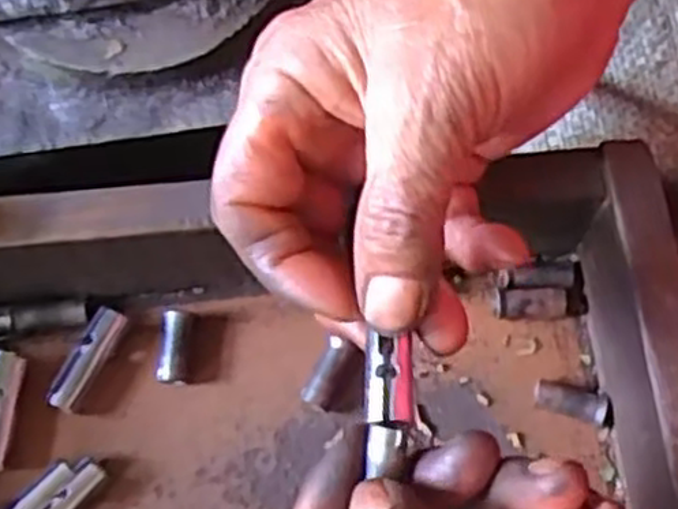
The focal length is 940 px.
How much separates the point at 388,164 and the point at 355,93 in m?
0.022

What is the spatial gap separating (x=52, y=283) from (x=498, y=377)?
6.25 inches

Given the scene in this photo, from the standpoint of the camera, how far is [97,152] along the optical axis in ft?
1.081

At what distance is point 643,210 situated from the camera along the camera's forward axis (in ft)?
0.945

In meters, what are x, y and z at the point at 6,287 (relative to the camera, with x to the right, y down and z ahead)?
(-0.114, 0.011, 0.330)

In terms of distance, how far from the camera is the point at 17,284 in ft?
1.085

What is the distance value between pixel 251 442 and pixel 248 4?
148mm

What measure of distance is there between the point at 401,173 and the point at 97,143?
14.4 cm

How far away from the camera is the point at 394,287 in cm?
23.4

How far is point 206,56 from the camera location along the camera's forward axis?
320mm

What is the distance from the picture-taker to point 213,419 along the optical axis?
1.070ft

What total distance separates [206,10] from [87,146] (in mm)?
62

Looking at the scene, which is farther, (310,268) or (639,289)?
(639,289)

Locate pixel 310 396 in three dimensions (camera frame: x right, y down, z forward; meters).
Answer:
(-0.010, 0.048, 0.318)

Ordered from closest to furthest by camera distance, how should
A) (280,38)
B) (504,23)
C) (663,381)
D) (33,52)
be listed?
(504,23)
(280,38)
(663,381)
(33,52)

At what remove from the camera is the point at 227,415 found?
0.326 meters

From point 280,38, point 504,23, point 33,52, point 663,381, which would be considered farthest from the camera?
point 33,52

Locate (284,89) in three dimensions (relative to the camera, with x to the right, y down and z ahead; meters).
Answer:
(-0.014, -0.041, 0.238)

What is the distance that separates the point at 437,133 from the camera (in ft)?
0.715

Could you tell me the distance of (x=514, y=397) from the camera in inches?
12.85

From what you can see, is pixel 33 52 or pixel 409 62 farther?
pixel 33 52

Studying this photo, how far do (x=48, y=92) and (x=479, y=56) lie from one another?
0.170 meters

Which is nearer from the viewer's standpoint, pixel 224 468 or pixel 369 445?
pixel 369 445
